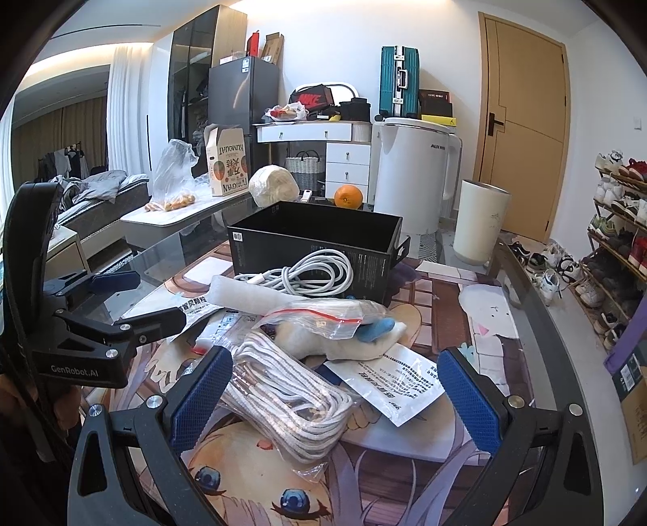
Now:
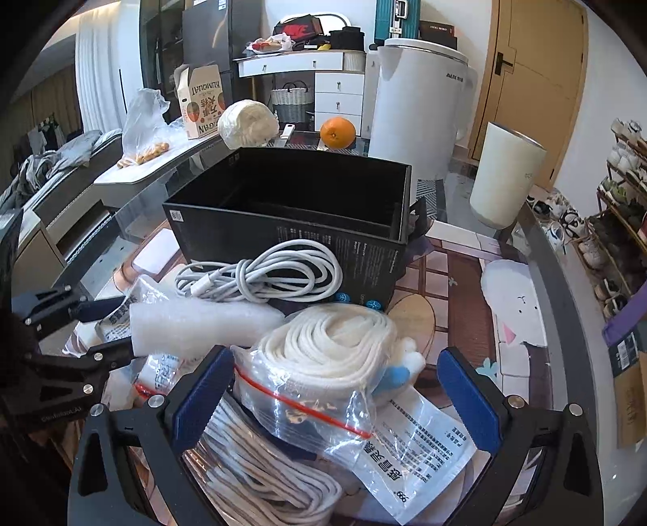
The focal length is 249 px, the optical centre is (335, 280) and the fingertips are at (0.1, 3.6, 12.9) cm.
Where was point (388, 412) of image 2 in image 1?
[383, 361]
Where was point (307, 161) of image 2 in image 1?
[329, 213]
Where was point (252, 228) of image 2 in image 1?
[292, 248]
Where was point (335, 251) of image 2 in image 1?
[348, 260]
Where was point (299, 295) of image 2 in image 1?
[322, 291]
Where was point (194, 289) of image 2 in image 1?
[250, 282]
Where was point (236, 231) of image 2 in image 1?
[280, 250]
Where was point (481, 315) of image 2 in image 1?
[458, 317]
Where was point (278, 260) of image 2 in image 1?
[312, 264]
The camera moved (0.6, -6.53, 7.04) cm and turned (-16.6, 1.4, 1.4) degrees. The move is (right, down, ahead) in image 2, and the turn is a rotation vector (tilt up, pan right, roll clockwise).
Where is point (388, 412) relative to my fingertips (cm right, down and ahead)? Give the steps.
Match in image 1: (383, 361)
Lens distortion: too large to triangulate
Depth ≈ 12.3 cm
Right of the camera ≈ 3.0 cm
Down from the camera ≈ 7.4 cm
Offset = (right, down, depth) - fingertips = (3.0, 7.4, 12.3) - (0.1, 3.6, 12.9) = (2.9, 3.8, -0.6) cm
Is that point where the fingertips would close? no
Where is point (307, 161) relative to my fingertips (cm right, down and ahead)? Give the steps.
Match in image 1: (329, 213)
Lens distortion: too large to triangulate
Depth ≈ 22.1 cm
Right of the camera ≈ -2.7 cm
Down from the camera ≈ -11.6 cm
Offset = (right, down, depth) - fingertips = (-2.7, -11.6, 22.1) - (0.1, 3.6, 12.9) = (-2.8, -15.2, 9.2) cm
Is that point where the fingertips would close? no
